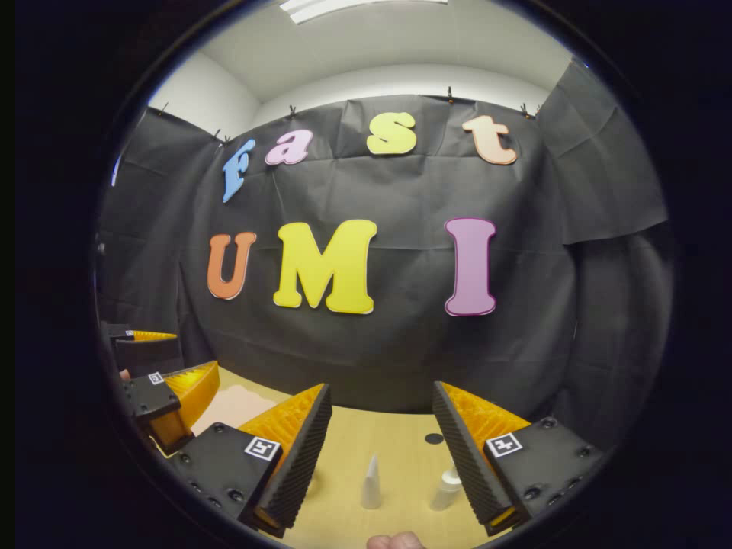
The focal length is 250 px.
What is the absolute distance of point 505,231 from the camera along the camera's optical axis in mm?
715

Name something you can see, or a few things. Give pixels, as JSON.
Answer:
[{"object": "small bottle", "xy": [447, 488]}, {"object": "white cone tube", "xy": [371, 483]}]

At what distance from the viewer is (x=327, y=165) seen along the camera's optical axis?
0.902 m

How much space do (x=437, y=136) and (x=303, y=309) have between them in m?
0.896

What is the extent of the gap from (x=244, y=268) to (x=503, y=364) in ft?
3.550

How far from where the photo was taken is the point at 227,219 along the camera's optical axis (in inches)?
41.79

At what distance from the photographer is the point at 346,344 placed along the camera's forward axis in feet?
2.634

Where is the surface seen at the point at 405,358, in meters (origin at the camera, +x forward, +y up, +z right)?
(0.755, -0.304, 0.126)

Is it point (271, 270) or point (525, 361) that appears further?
point (271, 270)

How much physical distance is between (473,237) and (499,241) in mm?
92

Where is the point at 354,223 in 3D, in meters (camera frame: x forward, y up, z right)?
(0.836, 0.197, -0.040)

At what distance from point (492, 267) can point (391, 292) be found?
0.335 meters

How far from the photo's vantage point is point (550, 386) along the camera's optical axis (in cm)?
64.1

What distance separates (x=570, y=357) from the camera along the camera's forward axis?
0.647m

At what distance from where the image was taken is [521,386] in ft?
2.162

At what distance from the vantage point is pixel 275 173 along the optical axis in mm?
989
